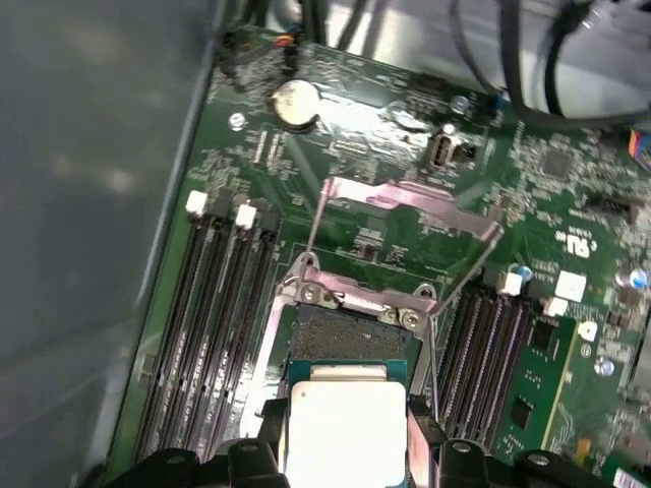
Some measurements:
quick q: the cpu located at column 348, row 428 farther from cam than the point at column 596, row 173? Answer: no
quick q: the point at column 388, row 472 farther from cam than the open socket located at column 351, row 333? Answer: no
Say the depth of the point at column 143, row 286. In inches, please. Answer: It's about 6.7in away.
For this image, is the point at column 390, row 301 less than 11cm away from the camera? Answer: no
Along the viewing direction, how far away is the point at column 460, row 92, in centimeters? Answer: It's 18.4cm away.
